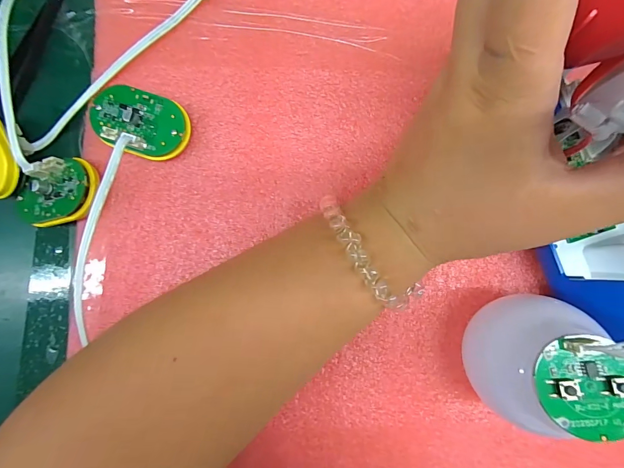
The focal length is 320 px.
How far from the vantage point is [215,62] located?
0.19 meters

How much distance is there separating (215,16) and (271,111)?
2.72 inches

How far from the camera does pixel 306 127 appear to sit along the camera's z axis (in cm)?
19.2

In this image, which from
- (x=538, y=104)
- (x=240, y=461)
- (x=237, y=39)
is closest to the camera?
(x=538, y=104)

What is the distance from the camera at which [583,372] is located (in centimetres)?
12.0

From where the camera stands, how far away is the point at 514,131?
0.335 ft

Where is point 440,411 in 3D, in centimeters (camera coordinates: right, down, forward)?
(7.1, 9.8, 18.4)

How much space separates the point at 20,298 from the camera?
188 mm

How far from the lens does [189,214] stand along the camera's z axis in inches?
7.29

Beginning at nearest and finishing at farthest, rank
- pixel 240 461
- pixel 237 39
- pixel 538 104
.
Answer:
1. pixel 538 104
2. pixel 240 461
3. pixel 237 39

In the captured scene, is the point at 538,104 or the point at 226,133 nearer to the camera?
the point at 538,104

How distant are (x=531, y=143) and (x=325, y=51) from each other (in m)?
0.14

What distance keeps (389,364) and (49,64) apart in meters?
0.28

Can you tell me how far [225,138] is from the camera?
189 millimetres

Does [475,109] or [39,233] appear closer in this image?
[475,109]

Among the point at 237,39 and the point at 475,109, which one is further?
the point at 237,39

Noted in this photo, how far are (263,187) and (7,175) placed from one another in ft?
0.45

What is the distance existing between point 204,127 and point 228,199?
4.6 centimetres

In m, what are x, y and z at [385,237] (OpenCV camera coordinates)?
(0.029, 0.001, 0.132)

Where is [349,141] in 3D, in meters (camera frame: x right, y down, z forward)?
(0.022, -0.056, 0.193)

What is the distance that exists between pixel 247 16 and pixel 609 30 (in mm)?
177

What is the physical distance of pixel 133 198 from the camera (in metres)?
0.18

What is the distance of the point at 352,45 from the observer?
196mm
